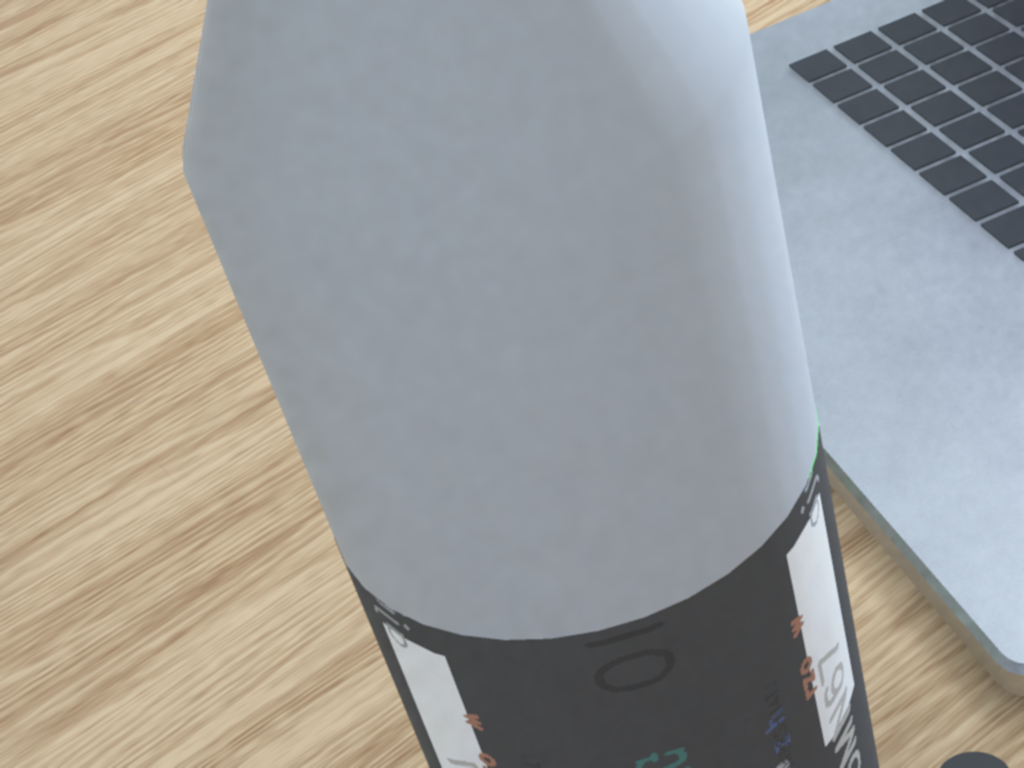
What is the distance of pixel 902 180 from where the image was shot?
613mm

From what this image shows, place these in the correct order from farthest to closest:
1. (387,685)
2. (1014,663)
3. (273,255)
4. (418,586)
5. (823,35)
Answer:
(823,35)
(387,685)
(1014,663)
(418,586)
(273,255)

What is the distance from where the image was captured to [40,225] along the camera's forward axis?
2.476 ft

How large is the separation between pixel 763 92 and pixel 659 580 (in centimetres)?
42.2

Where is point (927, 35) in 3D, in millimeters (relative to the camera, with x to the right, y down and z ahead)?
(155, -130, 681)

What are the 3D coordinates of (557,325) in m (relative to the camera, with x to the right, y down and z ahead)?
(0.006, -0.008, 0.252)

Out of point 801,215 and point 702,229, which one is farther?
point 801,215

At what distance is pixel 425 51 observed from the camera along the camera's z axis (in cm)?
23.7

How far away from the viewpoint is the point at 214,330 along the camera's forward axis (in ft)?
2.18

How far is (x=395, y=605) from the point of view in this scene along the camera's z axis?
0.30 m

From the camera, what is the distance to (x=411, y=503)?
0.28 meters

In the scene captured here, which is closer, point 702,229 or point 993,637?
point 702,229

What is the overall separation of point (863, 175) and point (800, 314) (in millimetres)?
76

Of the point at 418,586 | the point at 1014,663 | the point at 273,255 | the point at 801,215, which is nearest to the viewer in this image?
the point at 273,255

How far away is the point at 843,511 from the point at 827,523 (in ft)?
0.67

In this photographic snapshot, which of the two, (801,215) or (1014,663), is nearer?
(1014,663)

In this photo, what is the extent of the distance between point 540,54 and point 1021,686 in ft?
0.88

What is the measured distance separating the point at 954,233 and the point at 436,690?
328 mm

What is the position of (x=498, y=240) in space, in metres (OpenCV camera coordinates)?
(-0.002, -0.019, 0.242)

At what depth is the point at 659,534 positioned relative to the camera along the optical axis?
0.28 metres

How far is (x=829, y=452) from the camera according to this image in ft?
1.70

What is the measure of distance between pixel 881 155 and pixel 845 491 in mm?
163

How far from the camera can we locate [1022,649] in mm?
448
